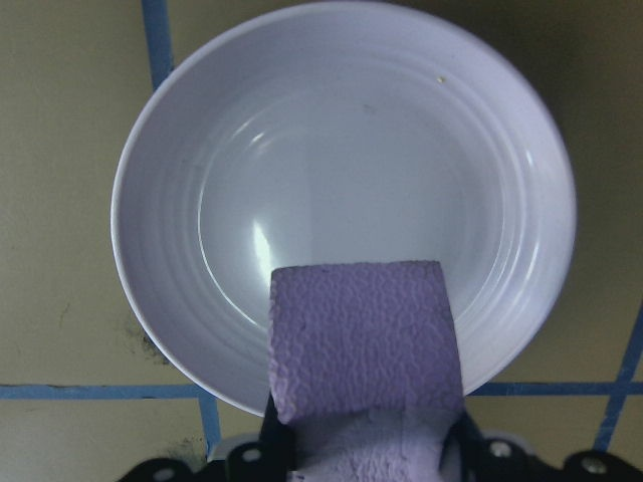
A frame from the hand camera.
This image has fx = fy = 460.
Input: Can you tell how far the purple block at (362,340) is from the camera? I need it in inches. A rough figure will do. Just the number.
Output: 5
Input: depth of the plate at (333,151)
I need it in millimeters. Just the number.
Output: 207
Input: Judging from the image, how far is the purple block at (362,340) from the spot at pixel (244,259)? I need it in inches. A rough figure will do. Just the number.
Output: 4
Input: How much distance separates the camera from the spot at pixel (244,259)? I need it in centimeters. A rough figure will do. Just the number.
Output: 23
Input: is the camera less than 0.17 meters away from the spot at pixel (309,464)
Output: Yes
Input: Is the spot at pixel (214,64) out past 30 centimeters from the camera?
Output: No
